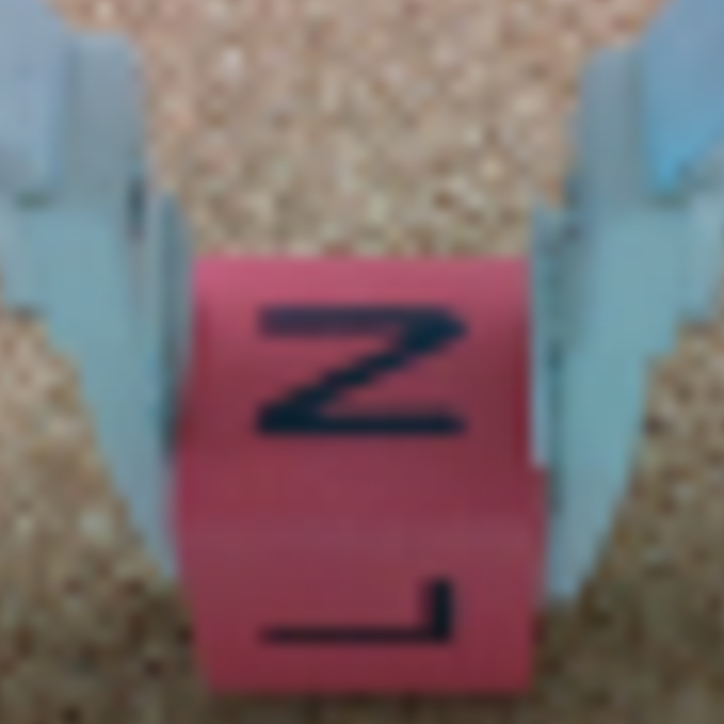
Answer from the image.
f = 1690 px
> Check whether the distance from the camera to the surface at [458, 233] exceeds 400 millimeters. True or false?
False.
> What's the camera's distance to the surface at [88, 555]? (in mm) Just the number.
193
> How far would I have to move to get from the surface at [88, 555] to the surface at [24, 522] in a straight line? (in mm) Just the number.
9
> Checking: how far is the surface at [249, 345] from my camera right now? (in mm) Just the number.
172
